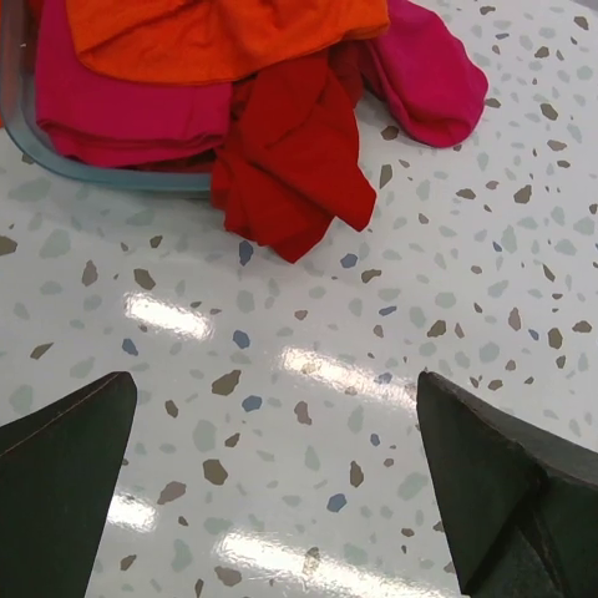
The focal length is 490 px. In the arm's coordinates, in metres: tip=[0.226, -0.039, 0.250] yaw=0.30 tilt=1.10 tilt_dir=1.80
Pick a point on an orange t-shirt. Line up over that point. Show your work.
Orange t-shirt: pixel (181, 42)
Going straight down, the gripper lands at: (248, 411)
Error right in the picture ≈ -0.060 m
Error up in the picture ≈ 0.273 m
Picture right, in the arm's axes = (cos(yaw), sin(yaw)) = (cos(0.30), sin(0.30)) = (0.955, 0.296)
Picture up, in the arm's axes = (-sin(yaw), cos(yaw)) = (-0.296, 0.955)
Move = error right * picture right + error up * picture up = -0.060 * (0.955, 0.296) + 0.273 * (-0.296, 0.955) = (-0.138, 0.243) m
New position = tip + move = (0.226, -0.039) + (-0.138, 0.243) = (0.088, 0.204) m
Length of the move = sqrt((-0.138)^2 + 0.243^2) = 0.279 m
Lined up already (within 0.02 m)? 0.279 >= 0.02, so no
